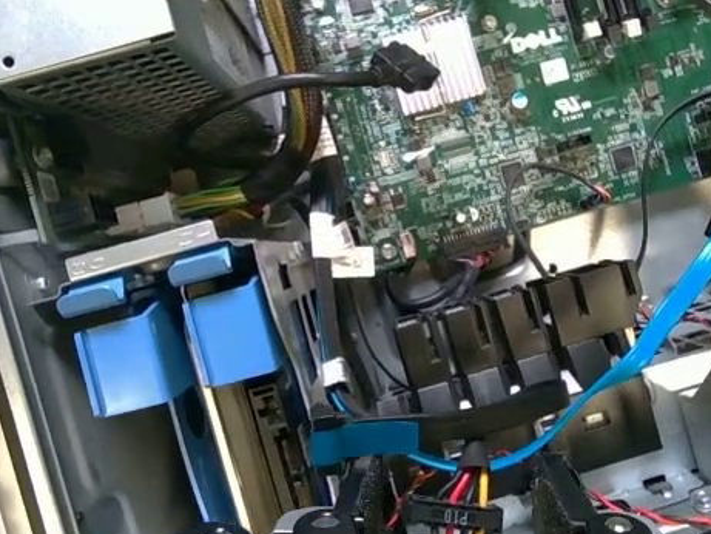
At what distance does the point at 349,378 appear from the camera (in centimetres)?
24.5

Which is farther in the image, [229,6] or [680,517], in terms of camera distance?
[229,6]

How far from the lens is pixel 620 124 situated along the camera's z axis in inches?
12.00

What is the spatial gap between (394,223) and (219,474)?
0.495 feet

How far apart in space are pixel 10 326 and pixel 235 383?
6.2 cm

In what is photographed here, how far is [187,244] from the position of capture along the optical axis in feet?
0.590

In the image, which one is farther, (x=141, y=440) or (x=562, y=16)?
(x=562, y=16)

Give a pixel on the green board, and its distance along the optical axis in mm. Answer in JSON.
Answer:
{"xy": [529, 64], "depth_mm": 306}

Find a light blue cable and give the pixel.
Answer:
(653, 344)

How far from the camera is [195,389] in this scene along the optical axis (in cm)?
21.7

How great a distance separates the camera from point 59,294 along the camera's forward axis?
184 millimetres

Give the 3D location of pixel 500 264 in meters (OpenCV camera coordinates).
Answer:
(0.079, -0.001, 0.327)

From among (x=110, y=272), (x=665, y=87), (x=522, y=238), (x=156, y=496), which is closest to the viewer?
(x=110, y=272)

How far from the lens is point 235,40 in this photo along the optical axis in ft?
0.842

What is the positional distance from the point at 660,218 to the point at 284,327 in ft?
0.763

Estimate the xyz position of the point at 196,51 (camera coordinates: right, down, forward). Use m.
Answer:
(-0.049, -0.067, 0.190)

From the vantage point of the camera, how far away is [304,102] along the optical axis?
0.238m

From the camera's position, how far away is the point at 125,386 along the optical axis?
0.182 metres

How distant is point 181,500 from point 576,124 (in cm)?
25.4
